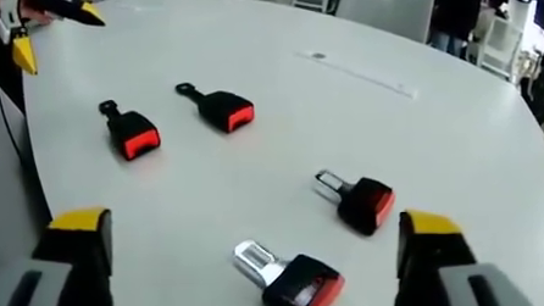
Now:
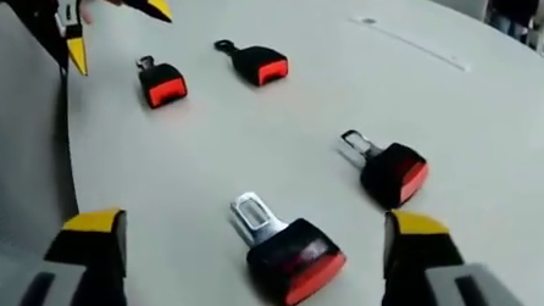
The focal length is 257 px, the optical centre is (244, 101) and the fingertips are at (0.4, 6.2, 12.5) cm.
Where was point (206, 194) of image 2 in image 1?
[203, 244]
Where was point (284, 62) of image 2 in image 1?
[251, 108]
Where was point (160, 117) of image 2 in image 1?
[137, 169]
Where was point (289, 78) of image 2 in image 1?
[255, 122]
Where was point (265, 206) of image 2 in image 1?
[264, 249]
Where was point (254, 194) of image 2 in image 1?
[253, 241]
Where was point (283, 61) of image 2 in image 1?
[250, 107]
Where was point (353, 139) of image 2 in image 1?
[326, 178]
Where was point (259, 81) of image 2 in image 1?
[228, 127]
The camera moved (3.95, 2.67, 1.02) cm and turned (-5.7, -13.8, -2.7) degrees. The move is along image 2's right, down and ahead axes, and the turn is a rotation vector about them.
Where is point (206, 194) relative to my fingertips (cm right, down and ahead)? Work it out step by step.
In image 1: (203, 244)
Lens distortion: too large to triangulate
Depth ~ 19.9 cm
Right of the camera ~ -3.1 cm
Down from the camera ~ 7.6 cm
Offset = (right, down, depth) - fingertips = (-3.1, 7.6, 19.9) - (0.4, 6.2, 12.5) = (-3.5, 1.4, 7.4) cm
Between the fingers? no
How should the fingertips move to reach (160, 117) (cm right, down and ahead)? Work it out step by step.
In image 1: (137, 169)
Lens distortion: too large to triangulate
Depth ~ 28.2 cm
Right of the camera ~ -9.6 cm
Down from the camera ~ 1.8 cm
Offset = (right, down, depth) - fingertips = (-9.6, 1.8, 28.2) - (0.4, 6.2, 12.5) = (-10.0, -4.4, 15.7) cm
Between the fingers? no
